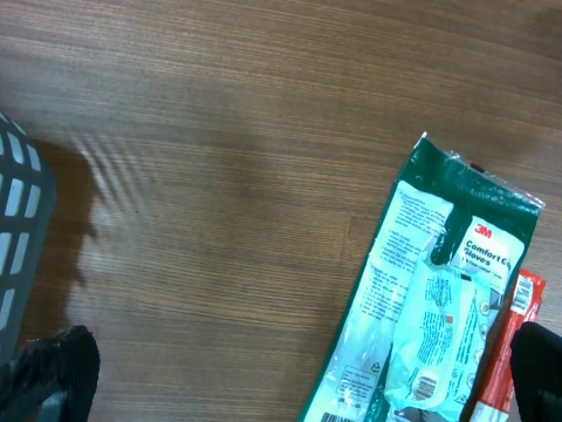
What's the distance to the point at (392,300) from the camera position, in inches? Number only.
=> 11.6
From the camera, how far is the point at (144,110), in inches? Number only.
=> 12.6
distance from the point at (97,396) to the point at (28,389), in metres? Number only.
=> 0.021
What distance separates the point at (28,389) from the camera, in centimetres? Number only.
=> 7.1
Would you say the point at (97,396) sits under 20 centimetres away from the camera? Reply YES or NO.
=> YES
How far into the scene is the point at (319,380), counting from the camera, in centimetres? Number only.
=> 29.2
